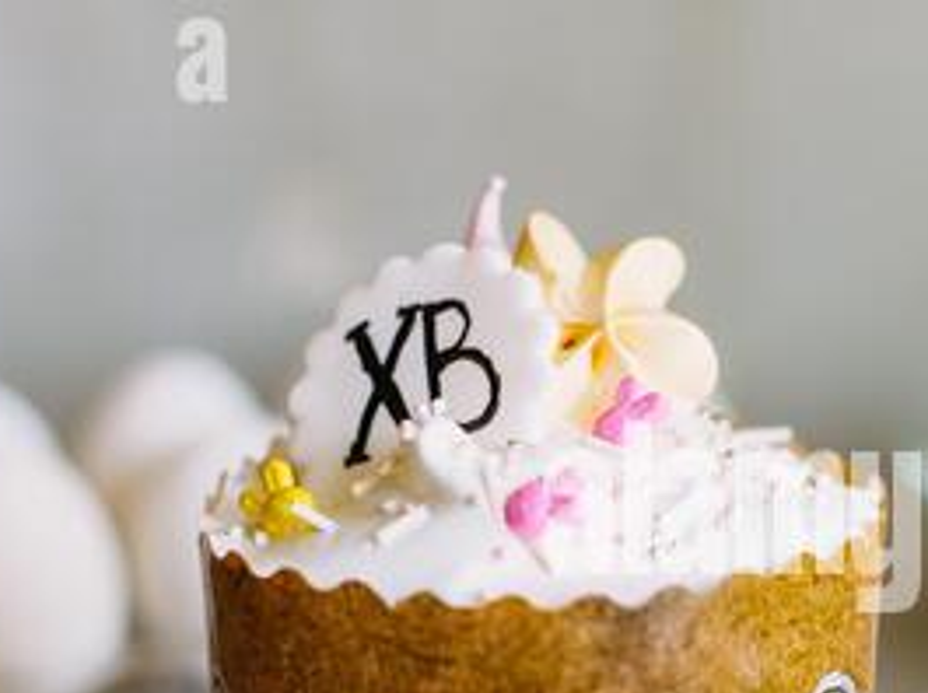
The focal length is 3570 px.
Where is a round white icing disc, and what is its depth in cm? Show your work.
Pixel: (425, 362)
Edges: (292, 428), (544, 302)
Size in pixels = sqrt((544 - 292)**2 + (428 - 302)**2) = 282 px
True size ~ 4.2 cm
Distance from the camera = focal length * true size / size in pixels = 3570 * 4.2 / 282 = 53.2 cm
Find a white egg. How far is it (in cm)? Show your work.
Pixel: (180, 544)
Edges: (152, 673), (201, 439)
Size in pixels = sqrt((201 - 152)**2 + (673 - 439)**2) = 239 px
True size ~ 4.7 cm
Distance from the camera = focal length * true size / size in pixels = 3570 * 4.7 / 239 = 70.2 cm
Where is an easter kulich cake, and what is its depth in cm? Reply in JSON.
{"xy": [541, 673], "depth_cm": 51.2}
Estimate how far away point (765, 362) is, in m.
0.818
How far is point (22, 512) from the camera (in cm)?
67.1
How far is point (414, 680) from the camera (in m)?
0.514
